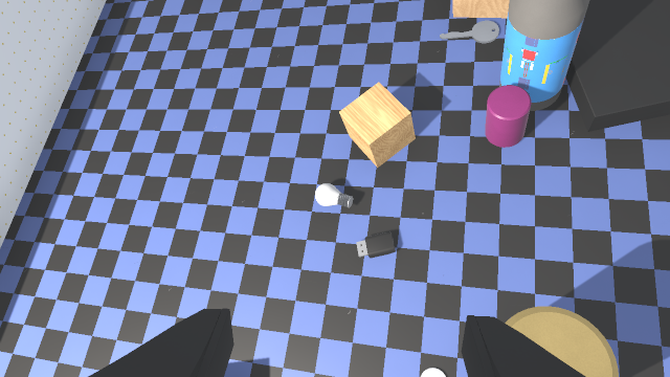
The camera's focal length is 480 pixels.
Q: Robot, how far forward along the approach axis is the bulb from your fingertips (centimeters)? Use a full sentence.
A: Projected onto the approach axis, the distance from the fingertips to the bulb comes to 29.5 cm.
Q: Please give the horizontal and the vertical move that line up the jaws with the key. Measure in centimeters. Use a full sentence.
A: The lateral and vertical move bringing the gripper in line with the key is 13.4 cm right and 2.9 cm up.
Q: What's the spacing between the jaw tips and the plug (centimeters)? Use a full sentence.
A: The gap from the gripper tips to the plug is around 29.3 cm.
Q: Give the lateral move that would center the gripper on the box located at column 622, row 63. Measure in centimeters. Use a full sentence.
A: Seen from the wrist camera, the box located at column 622, row 63 is offset from the fingertips by 24.3 cm right.
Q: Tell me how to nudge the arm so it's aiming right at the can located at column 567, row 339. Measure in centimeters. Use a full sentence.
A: The alignment correction needed for the can located at column 567, row 339 in the gripper's own frame is 12.4 cm right and 9.3 cm down.
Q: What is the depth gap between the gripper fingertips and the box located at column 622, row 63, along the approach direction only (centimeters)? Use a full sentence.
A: The approach depth from the fingertips to the box located at column 622, row 63 is about 33.3 cm.
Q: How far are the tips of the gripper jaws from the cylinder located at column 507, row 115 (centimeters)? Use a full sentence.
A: The cylinder located at column 507, row 115 is located 31.9 cm from the end effector's fingertips.
